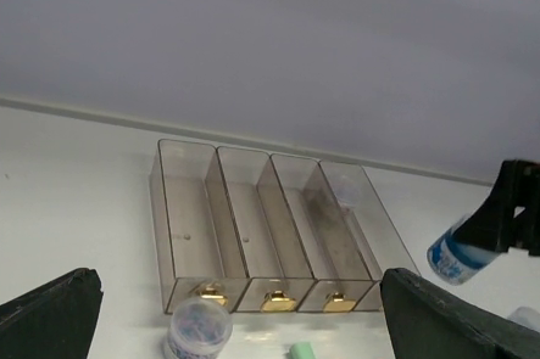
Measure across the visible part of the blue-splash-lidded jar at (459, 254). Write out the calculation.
True size ~ 6.0 cm
Edge pixels: (442, 234), (475, 273)
Size in the image = sqrt((475 - 442)**2 + (273 - 234)**2) = 51 px
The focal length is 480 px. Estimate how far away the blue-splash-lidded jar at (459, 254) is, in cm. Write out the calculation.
Distance = focal length * true size / size in the image = 480 * 6.0 / 51 = 56.5 cm
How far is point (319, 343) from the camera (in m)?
0.547
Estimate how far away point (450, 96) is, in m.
0.815
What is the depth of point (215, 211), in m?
0.621
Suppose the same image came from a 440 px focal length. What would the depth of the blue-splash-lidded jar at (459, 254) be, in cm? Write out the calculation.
Distance = focal length * true size / size in the image = 440 * 6.0 / 51 = 51.8 cm
